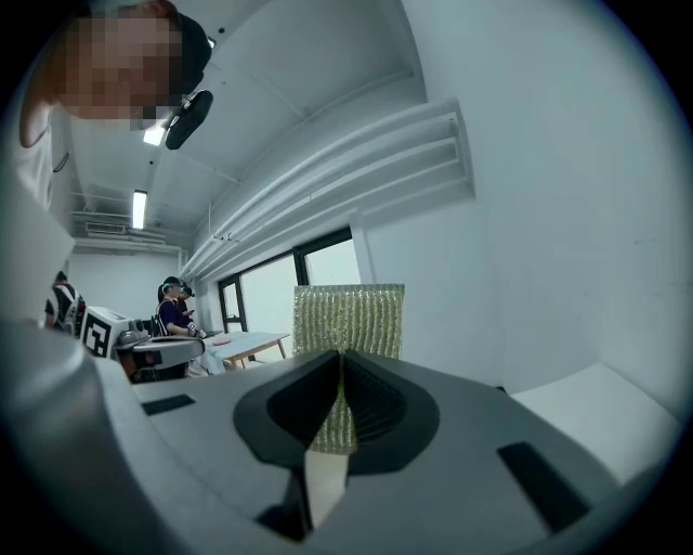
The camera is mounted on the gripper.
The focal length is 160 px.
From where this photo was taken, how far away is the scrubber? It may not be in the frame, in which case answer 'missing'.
around 12.6 centimeters
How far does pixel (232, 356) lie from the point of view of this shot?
around 115.4 centimeters
